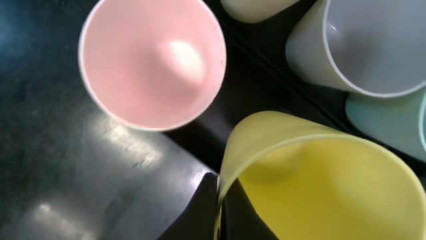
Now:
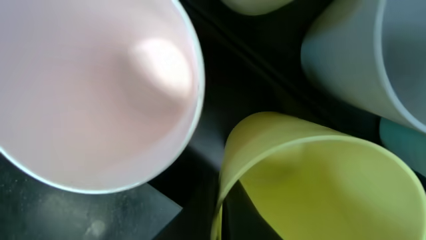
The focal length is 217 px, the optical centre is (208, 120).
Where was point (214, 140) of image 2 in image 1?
[220, 119]
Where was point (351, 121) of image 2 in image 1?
[325, 104]
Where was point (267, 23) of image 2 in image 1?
[260, 30]
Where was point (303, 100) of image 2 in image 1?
[287, 88]
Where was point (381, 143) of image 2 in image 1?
[347, 121]
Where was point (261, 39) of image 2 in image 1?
[255, 42]
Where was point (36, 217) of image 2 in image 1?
[74, 184]
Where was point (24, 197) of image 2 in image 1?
[65, 168]
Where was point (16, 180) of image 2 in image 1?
[59, 153]
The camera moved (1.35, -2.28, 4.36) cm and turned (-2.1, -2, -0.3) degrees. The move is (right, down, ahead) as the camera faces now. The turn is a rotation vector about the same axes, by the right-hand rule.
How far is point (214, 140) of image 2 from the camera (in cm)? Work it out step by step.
In image 1: (220, 119)
Lens distortion: small
Without the rotation = (220, 119) rotated by (2.1, 2, 0.3) degrees = (228, 111)
Disparity in y = 111 − 140 = -29 px
Pixels from centre = 111 − 120 = -9 px
Depth = (focal length × move down − pixels from centre × move ahead) / disparity = (217 × (-2.28) − (-9) × 4.36) / (-29) = (-494.76 − (-39.24)) / (-29) = -455.52 / (-29) = 15.7 cm
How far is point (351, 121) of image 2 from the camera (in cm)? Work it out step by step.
In image 1: (325, 104)
Lens distortion: small
Without the rotation = (325, 104) rotated by (2.1, 2, 0.3) degrees = (335, 96)
Disparity in y = 96 − 121 = -25 px
Pixels from centre = 96 − 120 = -24 px
Depth = (focal length × move down − pixels from centre × move ahead) / disparity = (217 × (-2.28) − (-24) × 4.36) / (-25) = (-494.76 − (-104.64)) / (-25) = -390.12 / (-25) = 15.6 cm
